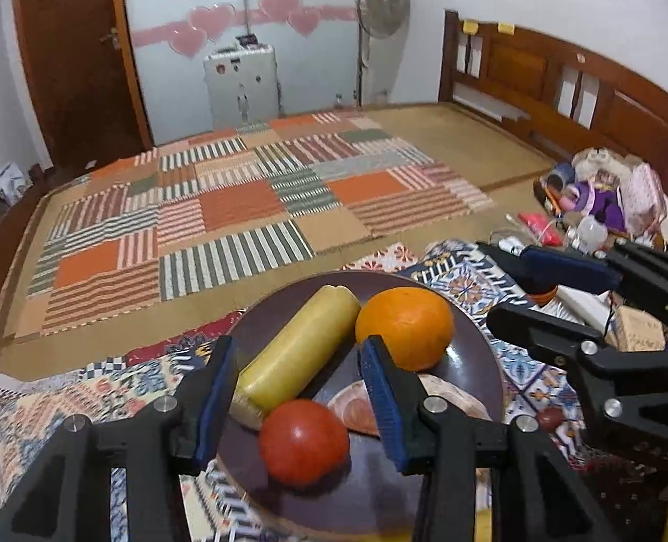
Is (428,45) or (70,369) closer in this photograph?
(70,369)

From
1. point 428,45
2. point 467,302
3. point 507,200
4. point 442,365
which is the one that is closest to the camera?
point 442,365

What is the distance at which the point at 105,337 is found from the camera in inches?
17.13

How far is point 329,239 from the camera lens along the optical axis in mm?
623

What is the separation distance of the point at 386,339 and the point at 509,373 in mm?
125

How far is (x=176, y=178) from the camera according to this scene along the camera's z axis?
2.671ft

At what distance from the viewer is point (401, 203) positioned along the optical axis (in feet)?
2.36

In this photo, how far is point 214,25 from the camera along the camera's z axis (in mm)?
1343

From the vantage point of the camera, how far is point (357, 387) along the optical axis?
7.44 inches

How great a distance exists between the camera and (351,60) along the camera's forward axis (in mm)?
1846

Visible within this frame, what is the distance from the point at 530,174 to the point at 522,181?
9.5cm

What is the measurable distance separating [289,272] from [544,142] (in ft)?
3.94

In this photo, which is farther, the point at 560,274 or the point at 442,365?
the point at 442,365

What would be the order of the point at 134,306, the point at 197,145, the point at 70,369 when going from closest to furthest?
1. the point at 70,369
2. the point at 134,306
3. the point at 197,145

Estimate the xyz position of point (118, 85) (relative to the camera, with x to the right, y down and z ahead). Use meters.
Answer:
(-1.558, -1.380, 1.662)

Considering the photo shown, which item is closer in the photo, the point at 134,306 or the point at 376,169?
the point at 134,306

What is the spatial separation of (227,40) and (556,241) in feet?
6.24

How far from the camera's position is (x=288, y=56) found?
5.485 ft

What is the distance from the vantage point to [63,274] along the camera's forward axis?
1.747ft

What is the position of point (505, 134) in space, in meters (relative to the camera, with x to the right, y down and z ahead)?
(0.773, -0.587, 1.176)

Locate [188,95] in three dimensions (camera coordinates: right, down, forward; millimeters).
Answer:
(-851, -1056, 1565)

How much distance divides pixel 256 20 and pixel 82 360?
1943 mm

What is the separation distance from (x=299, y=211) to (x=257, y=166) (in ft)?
0.89
